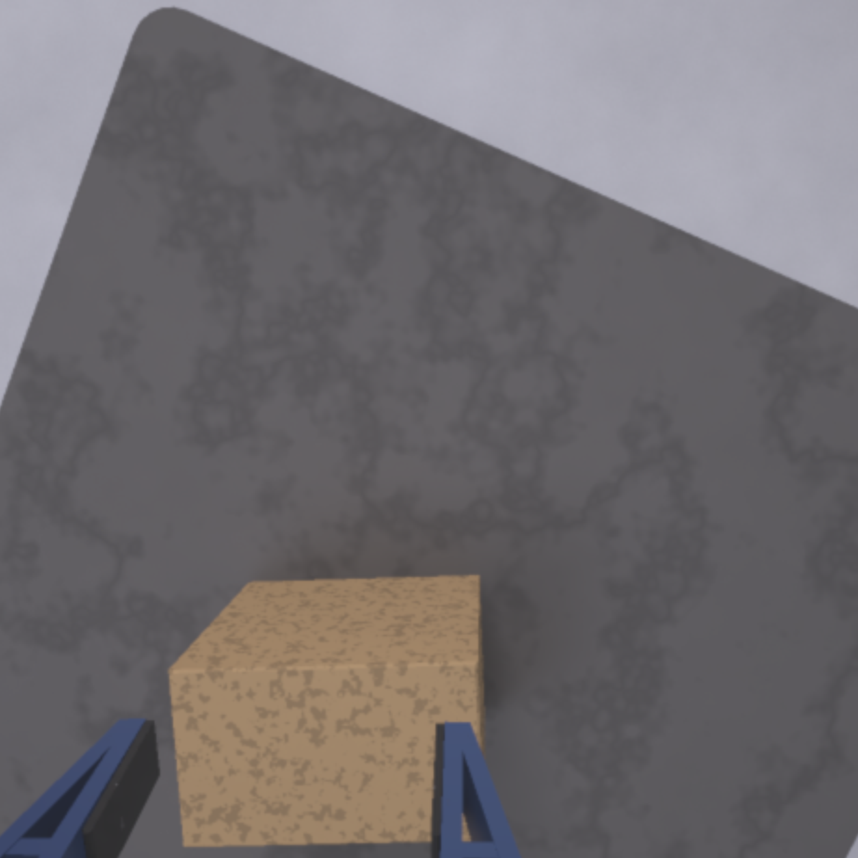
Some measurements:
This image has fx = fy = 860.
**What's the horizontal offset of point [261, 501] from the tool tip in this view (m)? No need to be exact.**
Probably 0.06 meters left.

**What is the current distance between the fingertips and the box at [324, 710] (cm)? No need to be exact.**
Approximately 15 centimeters.

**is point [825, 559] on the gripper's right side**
Yes

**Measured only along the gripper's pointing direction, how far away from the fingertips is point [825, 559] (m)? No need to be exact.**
About 0.21 meters.

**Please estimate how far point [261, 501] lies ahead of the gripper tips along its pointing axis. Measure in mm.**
Roughly 223 millimeters.

